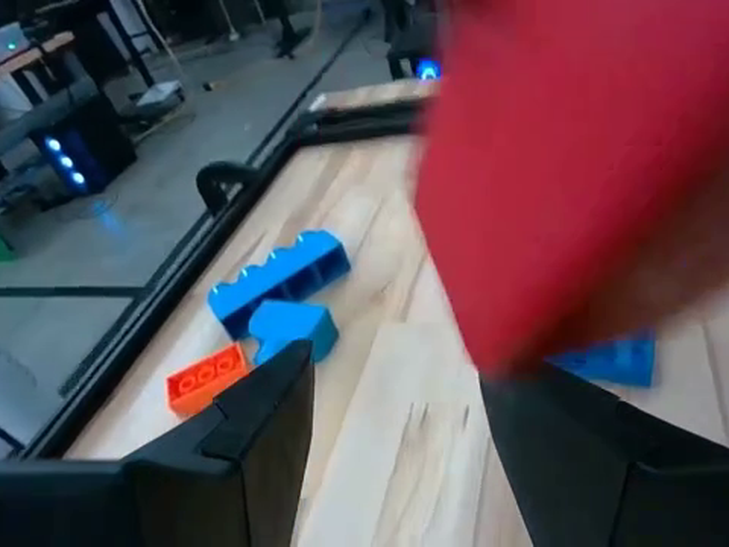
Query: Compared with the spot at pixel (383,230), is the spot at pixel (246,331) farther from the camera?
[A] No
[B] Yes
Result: [A]
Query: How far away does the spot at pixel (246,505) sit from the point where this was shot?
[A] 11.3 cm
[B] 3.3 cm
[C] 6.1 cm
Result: [C]
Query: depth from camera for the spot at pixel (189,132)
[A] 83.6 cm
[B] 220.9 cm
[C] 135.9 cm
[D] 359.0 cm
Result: [D]
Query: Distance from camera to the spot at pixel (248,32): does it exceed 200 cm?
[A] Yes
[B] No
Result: [A]
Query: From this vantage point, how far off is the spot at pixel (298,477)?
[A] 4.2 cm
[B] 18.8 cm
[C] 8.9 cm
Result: [C]
